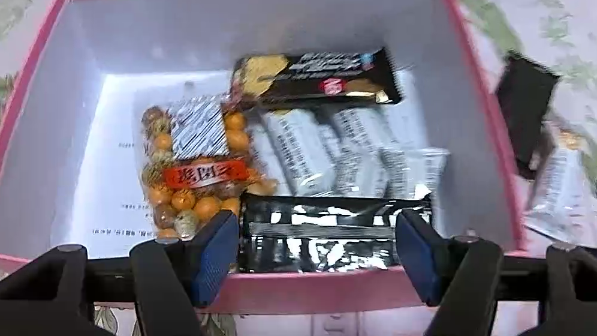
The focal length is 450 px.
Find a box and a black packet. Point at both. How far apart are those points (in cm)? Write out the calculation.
Box: pixel (118, 41), depth ~ 33.6 cm
Black packet: pixel (274, 81), depth ~ 33.7 cm
Offset in the image plane ~ 13.3 cm
Depth offset = 33.7 - 33.6 = 0.1 cm
Total distance = sqrt(offset in the image plane**2 + depth offset**2) = sqrt(13.3**2 + 0.1**2) = 13.3 cm
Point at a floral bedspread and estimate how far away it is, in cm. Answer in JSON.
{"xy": [521, 11], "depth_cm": 45.5}
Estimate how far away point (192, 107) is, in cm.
33.7
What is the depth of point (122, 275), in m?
0.090
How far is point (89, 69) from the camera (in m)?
0.341
